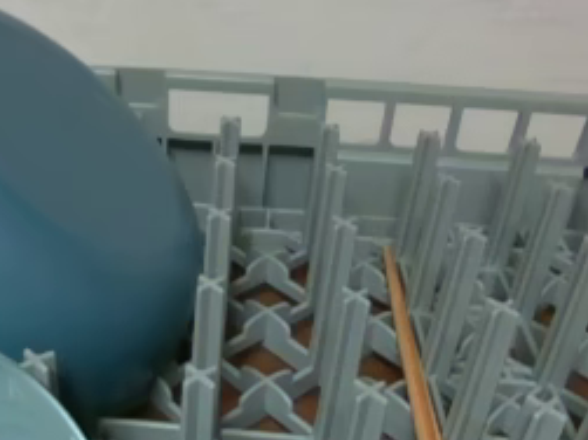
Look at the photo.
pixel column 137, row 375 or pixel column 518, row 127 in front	Pixel column 137, row 375.
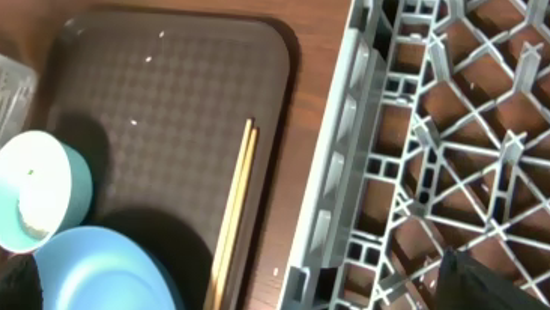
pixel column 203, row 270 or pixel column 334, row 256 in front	Pixel column 334, row 256.
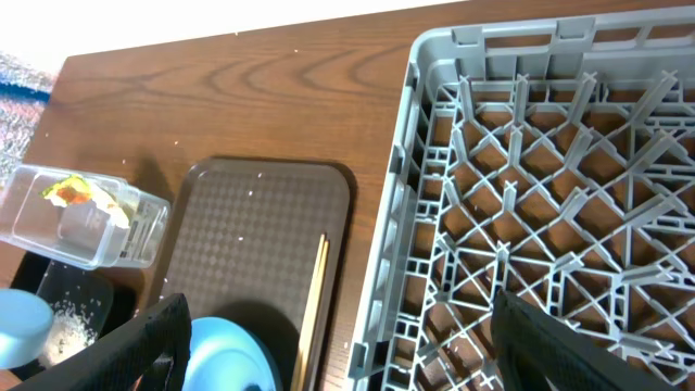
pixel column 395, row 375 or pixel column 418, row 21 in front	Pixel column 395, row 375.
